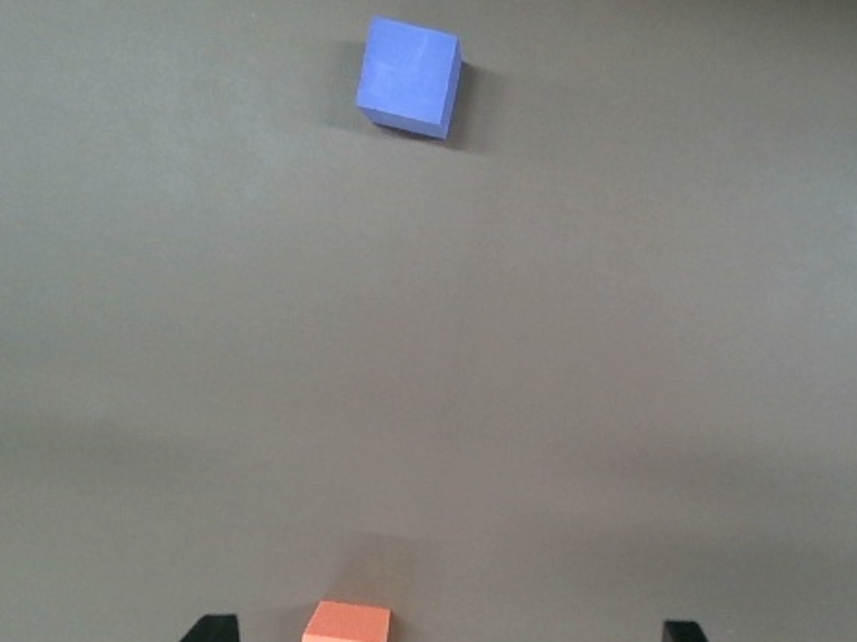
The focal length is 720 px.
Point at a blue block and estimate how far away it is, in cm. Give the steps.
Location: (408, 91)
Edges: (399, 128), (419, 27)
Size in the image = sqrt((419 - 399)^2 + (128 - 27)^2) = 103 px
True size ≈ 6.8 cm
Depth = focal length * true size / size in the image = 720 * 6.8 / 103 = 47.5 cm
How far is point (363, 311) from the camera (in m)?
0.569
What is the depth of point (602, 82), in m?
0.544
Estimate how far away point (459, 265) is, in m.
0.564
